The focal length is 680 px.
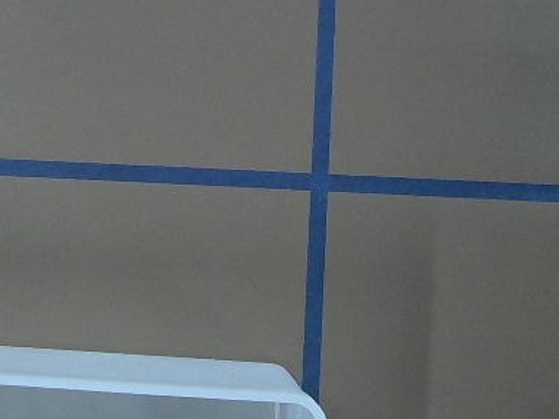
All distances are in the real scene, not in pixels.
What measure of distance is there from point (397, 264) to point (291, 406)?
9.9 cm

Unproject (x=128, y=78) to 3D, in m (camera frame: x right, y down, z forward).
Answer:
(-0.089, -0.077, 0.392)

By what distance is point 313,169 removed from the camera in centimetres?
39.6

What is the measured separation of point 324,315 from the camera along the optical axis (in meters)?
0.40

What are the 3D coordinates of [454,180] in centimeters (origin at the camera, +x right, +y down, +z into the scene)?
(10.0, -1.7, 39.9)

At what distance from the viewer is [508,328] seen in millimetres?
399

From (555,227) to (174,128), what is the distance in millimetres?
224

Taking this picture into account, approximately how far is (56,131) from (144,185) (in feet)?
0.20

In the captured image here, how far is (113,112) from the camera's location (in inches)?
15.41

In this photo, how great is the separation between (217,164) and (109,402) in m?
0.15

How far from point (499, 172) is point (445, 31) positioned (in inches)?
3.41

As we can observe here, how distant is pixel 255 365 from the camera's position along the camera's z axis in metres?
0.38

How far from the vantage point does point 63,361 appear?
35.9cm

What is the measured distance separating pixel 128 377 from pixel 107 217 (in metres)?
0.11

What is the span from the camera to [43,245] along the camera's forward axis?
15.31 inches

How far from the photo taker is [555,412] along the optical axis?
0.40 meters

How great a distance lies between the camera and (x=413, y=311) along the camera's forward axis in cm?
39.7

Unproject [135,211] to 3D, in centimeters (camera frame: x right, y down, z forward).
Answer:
(-8.4, 0.1, 39.1)
